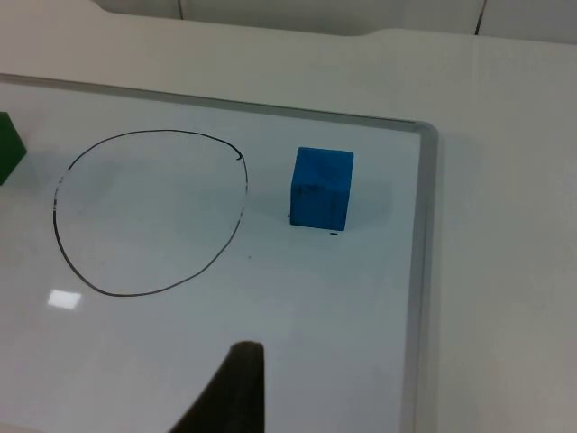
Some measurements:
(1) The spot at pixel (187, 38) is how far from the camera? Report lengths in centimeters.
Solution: Depth: 70.0 cm.
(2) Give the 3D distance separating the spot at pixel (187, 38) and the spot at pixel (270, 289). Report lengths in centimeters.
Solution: Estimated: 40.4 cm.
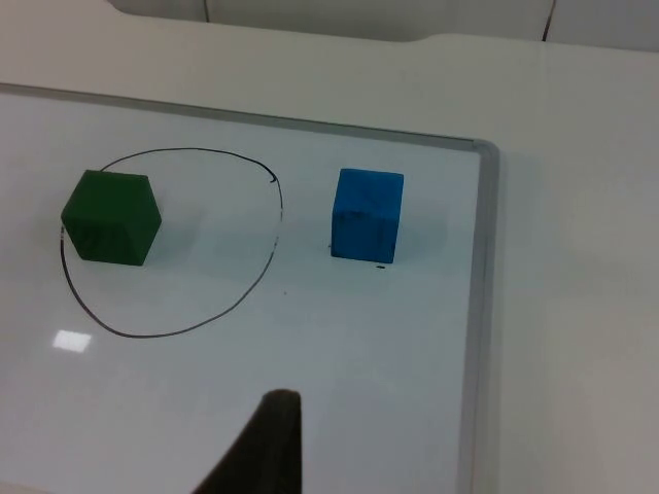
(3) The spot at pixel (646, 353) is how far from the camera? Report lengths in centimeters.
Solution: Depth: 43.5 cm.
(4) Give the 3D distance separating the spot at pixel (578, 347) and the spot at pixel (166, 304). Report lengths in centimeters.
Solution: Estimated: 29.4 cm.
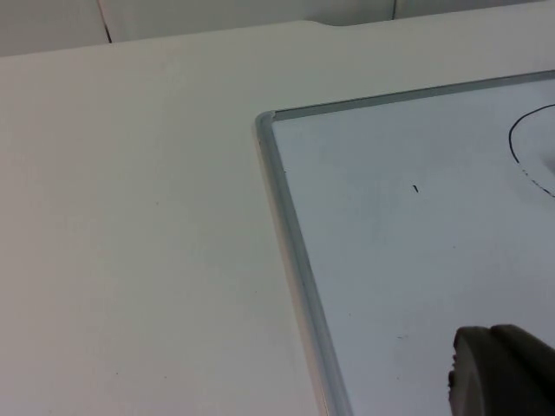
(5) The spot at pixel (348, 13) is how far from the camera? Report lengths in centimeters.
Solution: Depth: 75.9 cm.
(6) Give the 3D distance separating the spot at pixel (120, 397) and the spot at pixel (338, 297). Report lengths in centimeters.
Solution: Estimated: 18.3 cm.
